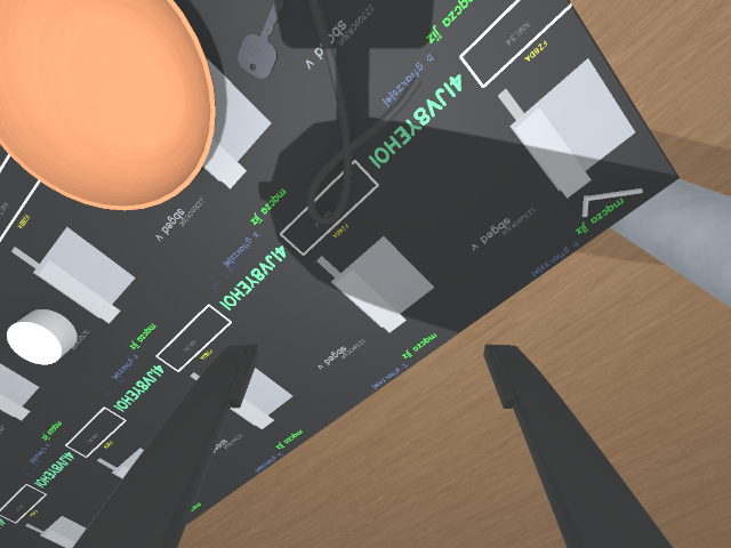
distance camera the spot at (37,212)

approximately 326 millimetres

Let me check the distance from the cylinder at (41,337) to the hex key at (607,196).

approximately 488 millimetres

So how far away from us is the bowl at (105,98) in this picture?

approximately 282 millimetres

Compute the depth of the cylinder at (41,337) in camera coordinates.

approximately 356 millimetres

